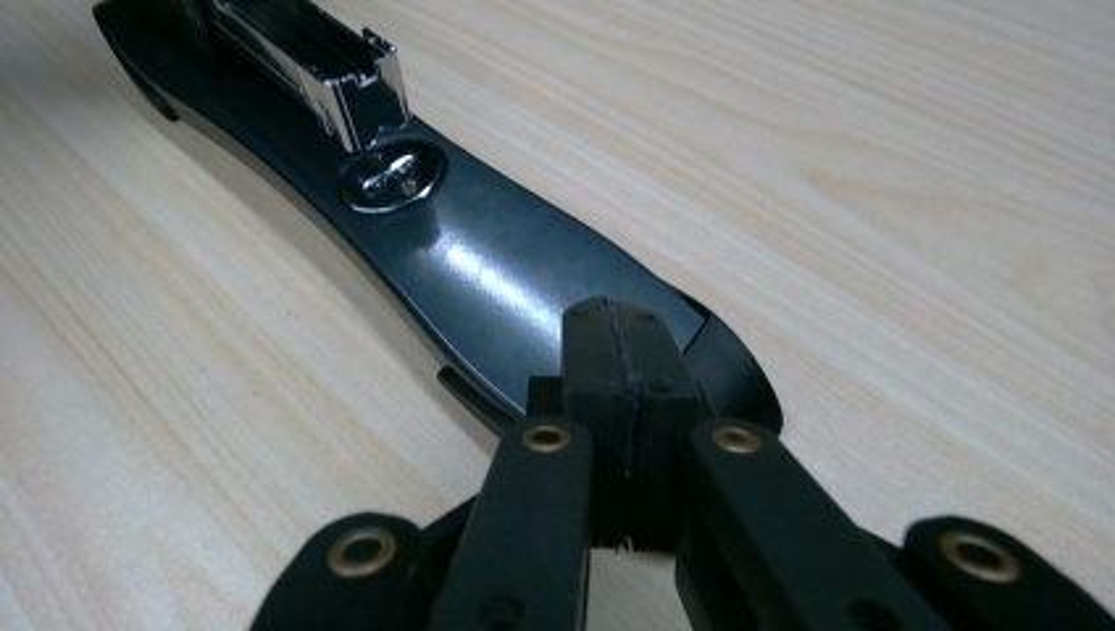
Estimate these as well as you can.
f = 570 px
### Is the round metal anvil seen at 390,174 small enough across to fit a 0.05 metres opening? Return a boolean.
true

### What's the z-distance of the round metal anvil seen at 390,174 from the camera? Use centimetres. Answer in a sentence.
The camera is separated from the round metal anvil seen at 390,174 by 14.3 centimetres.

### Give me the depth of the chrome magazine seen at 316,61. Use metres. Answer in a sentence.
The chrome magazine seen at 316,61 appears at a camera distance of 0.122 metres.

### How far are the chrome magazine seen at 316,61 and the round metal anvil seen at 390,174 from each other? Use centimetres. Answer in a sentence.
From the chrome magazine seen at 316,61 to the round metal anvil seen at 390,174 it is 3.0 centimetres.

